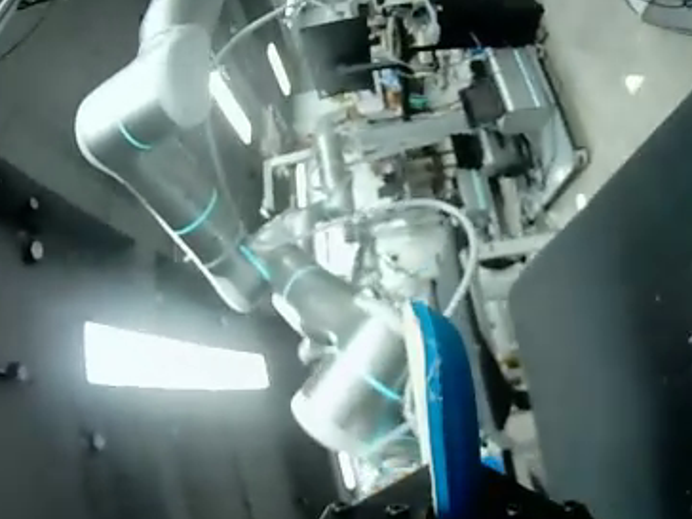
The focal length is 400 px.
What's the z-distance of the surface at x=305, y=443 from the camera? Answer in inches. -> Roughly 180.6 in.
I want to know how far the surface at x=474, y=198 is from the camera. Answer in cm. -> 312.1 cm.
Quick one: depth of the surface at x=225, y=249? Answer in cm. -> Somewhere near 62.7 cm.
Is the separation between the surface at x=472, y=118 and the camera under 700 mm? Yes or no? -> No
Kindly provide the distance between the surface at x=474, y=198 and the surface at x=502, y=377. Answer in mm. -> They're about 2198 mm apart.
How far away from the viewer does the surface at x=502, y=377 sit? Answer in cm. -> The depth is 117.7 cm.
